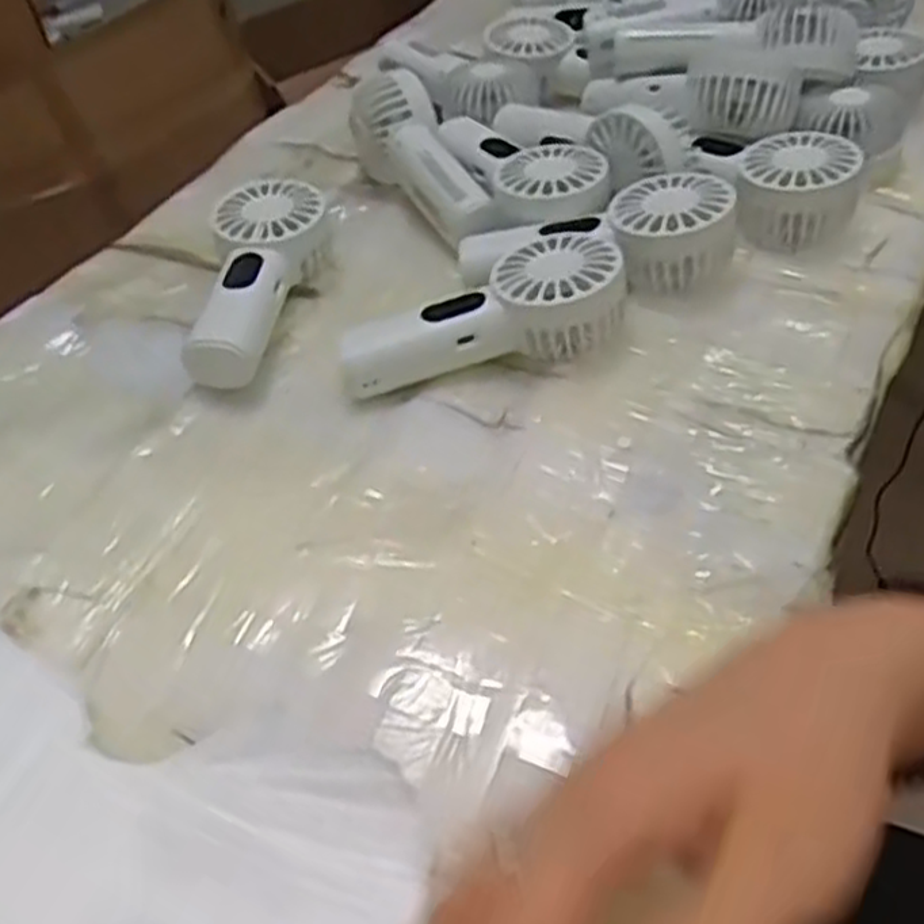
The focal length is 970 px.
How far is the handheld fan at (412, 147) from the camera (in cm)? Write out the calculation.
Endpoints: (362, 80), (459, 242)
Physical size ≈ 10.9 cm
Size in the image = √((459 - 362)² + (242 - 80)²) = 189 px
Distance from the camera = focal length × physical size / size in the image = 970 × 10.9 / 189 = 55.9 cm
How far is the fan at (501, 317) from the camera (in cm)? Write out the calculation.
Endpoints: (341, 341), (626, 283)
Physical size ≈ 13.8 cm
Size in the image = √((626 - 341)² + (341 - 283)²) = 291 px
Distance from the camera = focal length × physical size / size in the image = 970 × 13.8 / 291 = 46.0 cm
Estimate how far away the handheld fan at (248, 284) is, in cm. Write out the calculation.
Endpoints: (282, 177), (235, 389)
Physical size ≈ 11.3 cm
Size in the image = √((282 - 235)² + (389 - 177)²) = 217 px
Distance from the camera = focal length × physical size / size in the image = 970 × 11.3 / 217 = 50.5 cm
